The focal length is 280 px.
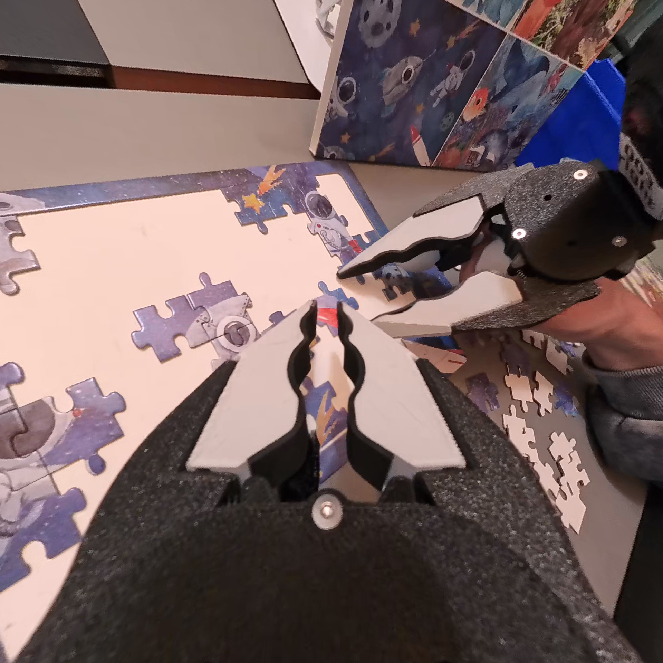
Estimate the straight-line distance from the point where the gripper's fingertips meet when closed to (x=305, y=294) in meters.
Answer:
0.051

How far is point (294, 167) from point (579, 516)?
0.378 metres

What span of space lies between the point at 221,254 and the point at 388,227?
151 mm

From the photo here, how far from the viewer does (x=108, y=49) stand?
194mm

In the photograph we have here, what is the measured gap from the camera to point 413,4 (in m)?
0.183

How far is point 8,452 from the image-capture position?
0.115 meters

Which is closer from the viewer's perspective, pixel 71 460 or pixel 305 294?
pixel 71 460

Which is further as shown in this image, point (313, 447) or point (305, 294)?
point (305, 294)

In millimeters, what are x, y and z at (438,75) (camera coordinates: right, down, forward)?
(88, -211, 229)

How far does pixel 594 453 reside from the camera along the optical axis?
0.270 m

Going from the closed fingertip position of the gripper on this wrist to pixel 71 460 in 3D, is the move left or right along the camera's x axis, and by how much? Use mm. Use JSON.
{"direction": "left", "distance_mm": 113}

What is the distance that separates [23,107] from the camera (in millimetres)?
159

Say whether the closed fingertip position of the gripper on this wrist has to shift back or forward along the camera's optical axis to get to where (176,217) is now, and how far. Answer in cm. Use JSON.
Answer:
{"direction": "forward", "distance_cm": 2.4}

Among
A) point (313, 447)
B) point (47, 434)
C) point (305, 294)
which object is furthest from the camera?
point (305, 294)

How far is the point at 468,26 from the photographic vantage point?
0.686ft

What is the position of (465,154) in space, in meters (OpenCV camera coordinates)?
(0.155, -0.204, 0.320)

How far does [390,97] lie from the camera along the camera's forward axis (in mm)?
227

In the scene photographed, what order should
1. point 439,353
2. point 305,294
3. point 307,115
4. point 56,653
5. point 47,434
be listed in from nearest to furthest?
point 56,653
point 47,434
point 305,294
point 439,353
point 307,115

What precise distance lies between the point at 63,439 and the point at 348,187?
256 millimetres

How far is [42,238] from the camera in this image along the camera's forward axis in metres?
0.144

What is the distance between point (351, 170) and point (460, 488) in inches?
10.65

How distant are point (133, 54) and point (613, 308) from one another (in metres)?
0.379

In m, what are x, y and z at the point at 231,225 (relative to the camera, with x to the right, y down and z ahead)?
(-0.069, -0.073, 0.191)

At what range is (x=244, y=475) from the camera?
0.062 meters

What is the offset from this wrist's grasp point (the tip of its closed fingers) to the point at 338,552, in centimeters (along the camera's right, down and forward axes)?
(0.1, 5.1, -10.6)

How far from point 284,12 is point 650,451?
540 mm

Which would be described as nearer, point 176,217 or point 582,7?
point 176,217
